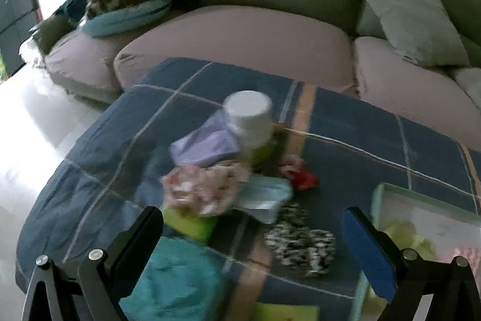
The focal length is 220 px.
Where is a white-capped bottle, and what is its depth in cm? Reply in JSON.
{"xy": [252, 127], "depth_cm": 23.2}
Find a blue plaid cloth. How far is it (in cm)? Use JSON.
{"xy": [376, 134], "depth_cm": 33.6}
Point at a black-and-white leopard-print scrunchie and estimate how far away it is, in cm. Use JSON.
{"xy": [301, 245], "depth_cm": 20.4}
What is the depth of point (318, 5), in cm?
73.4
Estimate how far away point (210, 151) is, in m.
0.252
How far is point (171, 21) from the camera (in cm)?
68.3
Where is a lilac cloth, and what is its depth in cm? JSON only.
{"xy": [202, 146], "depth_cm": 26.1}
